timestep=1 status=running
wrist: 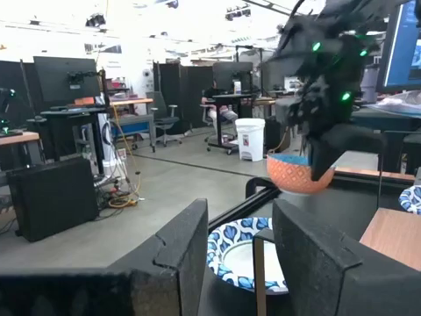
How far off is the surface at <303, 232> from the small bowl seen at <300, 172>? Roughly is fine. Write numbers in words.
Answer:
Forty centimetres
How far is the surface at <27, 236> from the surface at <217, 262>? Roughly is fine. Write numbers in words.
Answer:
Two hundred thirty-three centimetres
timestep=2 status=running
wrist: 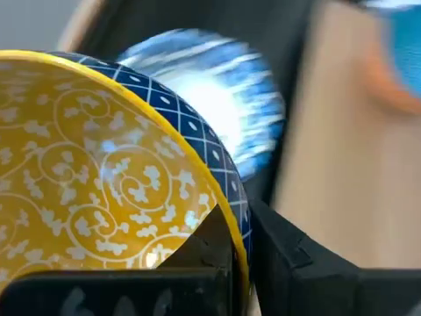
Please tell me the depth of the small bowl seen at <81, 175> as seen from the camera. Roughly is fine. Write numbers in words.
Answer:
Thirteen centimetres
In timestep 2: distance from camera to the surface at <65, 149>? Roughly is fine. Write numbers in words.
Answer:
Thirteen centimetres
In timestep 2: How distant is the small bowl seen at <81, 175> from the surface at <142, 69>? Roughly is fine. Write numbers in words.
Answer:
Twenty-one centimetres
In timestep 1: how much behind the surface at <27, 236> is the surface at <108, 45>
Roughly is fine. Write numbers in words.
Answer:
Two hundred seventy-nine centimetres
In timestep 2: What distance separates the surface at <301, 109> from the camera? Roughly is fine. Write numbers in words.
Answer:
Thirty-one centimetres
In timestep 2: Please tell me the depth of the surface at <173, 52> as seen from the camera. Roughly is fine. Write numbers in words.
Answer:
Thirty-three centimetres
